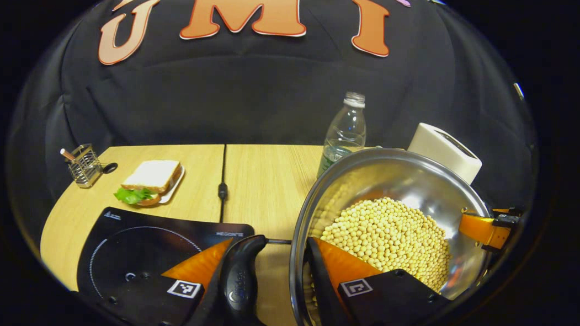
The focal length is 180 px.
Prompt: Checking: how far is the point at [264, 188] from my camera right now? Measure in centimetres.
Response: The camera is 34.8 cm from the point at [264, 188].

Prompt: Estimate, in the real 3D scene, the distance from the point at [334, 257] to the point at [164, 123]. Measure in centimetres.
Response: My estimate is 57.9 cm.

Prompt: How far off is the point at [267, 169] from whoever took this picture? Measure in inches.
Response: About 15.9 in.

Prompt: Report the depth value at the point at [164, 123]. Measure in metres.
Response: That's 0.432 m.

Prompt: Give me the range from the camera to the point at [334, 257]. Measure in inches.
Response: I'd estimate 4.0 in.

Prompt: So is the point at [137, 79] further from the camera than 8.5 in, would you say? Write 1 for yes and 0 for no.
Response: 1

